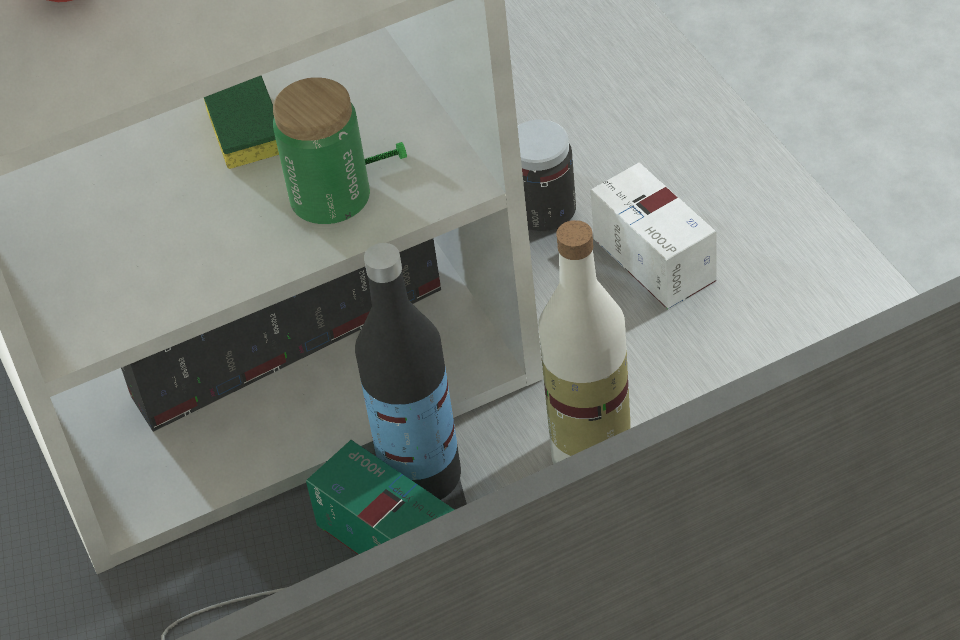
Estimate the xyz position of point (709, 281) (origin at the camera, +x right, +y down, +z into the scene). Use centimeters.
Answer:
(22.9, -3.8, 210.0)

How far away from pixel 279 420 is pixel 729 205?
1.721 ft

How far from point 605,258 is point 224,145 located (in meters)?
0.46

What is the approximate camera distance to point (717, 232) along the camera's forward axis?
2.15 meters

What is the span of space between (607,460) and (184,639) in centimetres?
30.3

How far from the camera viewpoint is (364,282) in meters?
2.04

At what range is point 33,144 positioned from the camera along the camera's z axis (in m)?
1.57

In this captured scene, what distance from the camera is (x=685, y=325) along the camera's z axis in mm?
2073

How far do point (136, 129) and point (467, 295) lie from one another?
37.7cm

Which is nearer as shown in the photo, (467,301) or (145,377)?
(145,377)

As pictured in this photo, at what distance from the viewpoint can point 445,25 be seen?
1.80 metres

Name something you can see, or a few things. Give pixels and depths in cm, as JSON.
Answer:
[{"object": "sponge", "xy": [243, 122], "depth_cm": 189.1}, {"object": "jar", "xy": [547, 174], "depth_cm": 210.8}]

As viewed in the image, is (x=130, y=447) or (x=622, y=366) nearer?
(x=622, y=366)

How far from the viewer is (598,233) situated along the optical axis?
214.2cm

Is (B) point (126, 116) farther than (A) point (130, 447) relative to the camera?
No

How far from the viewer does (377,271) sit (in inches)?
68.77

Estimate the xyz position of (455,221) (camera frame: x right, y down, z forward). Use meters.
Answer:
(-0.021, -0.086, 1.834)

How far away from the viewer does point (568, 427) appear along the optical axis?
189.7 cm
